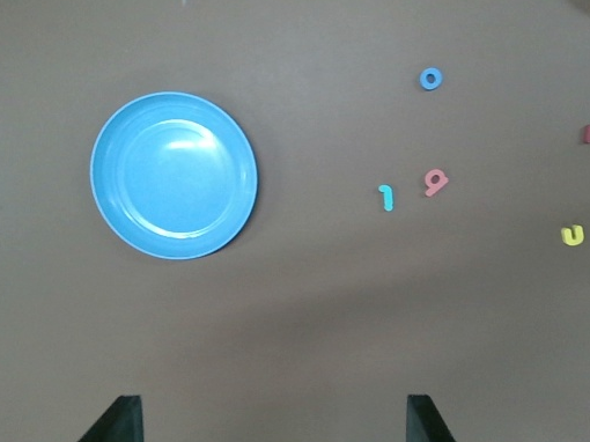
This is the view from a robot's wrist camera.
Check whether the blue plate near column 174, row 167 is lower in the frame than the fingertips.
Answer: No.
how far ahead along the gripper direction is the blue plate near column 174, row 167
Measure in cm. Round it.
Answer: Roughly 39 cm.
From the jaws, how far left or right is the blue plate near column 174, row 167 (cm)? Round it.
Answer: Left 15 cm.
